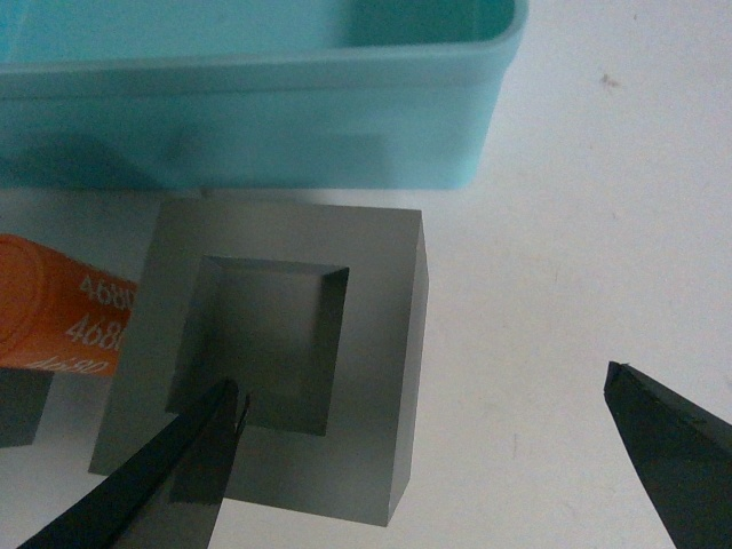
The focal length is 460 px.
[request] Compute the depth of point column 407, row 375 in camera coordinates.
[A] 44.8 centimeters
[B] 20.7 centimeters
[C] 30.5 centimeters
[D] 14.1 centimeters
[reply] [D] 14.1 centimeters
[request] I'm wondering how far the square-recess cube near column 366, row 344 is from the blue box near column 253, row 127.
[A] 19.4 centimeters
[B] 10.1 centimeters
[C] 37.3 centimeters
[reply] [B] 10.1 centimeters
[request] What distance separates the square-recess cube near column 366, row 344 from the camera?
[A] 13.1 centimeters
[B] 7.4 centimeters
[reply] [A] 13.1 centimeters
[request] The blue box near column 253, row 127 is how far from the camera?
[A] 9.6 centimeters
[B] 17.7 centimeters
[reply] [B] 17.7 centimeters
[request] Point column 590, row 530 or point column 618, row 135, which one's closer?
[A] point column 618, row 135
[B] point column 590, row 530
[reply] [B] point column 590, row 530
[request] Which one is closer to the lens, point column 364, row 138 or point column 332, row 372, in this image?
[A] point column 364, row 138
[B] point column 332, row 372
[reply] [B] point column 332, row 372
